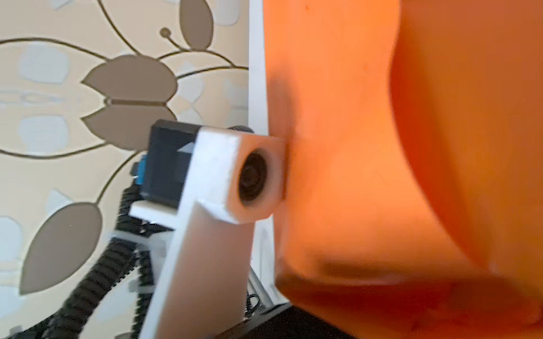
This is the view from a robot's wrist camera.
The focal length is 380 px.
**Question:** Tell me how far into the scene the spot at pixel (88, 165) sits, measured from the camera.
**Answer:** About 27.5 inches.

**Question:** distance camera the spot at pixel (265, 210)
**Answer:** About 5.3 inches.

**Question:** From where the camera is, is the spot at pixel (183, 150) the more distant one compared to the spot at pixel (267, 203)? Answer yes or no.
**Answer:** Yes.

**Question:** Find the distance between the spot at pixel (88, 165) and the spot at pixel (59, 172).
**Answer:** About 1.5 inches.

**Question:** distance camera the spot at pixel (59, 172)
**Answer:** About 27.2 inches.

